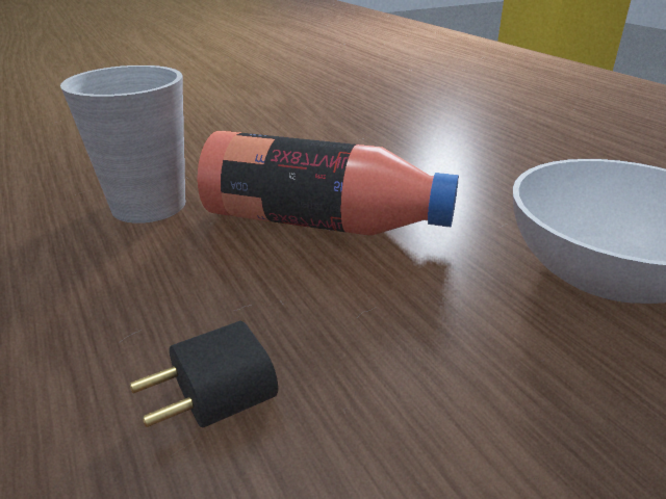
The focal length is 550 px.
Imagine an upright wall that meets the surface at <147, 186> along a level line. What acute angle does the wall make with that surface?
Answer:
7°
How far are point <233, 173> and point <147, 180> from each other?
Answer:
2.2 inches
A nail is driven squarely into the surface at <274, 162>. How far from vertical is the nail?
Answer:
42°
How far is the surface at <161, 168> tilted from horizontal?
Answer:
83°
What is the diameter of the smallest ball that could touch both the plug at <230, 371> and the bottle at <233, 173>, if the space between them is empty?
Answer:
3.8 inches
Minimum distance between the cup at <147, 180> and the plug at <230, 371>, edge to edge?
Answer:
5.4 inches
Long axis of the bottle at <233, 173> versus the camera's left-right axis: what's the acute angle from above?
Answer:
16°
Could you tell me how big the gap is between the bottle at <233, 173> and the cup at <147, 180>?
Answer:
0.8 inches
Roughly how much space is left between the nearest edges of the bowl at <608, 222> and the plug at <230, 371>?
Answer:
5.5 inches
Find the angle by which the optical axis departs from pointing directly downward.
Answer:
58°
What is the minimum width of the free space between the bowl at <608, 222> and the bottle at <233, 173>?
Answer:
1.2 inches
